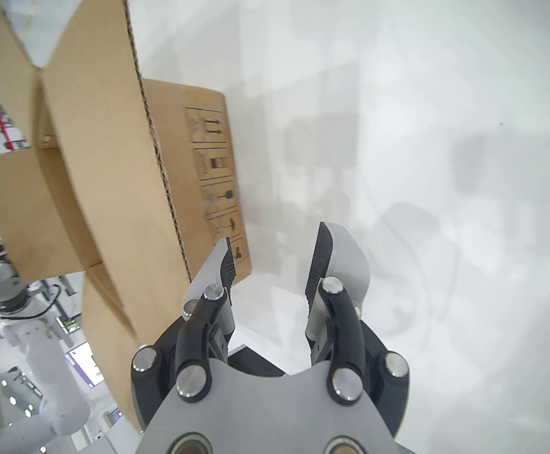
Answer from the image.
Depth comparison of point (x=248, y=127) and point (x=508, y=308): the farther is point (x=248, y=127).
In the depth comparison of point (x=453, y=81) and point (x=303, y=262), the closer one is point (x=453, y=81).
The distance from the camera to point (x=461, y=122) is 12.3 centimetres.
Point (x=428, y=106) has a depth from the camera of 13.0 centimetres.
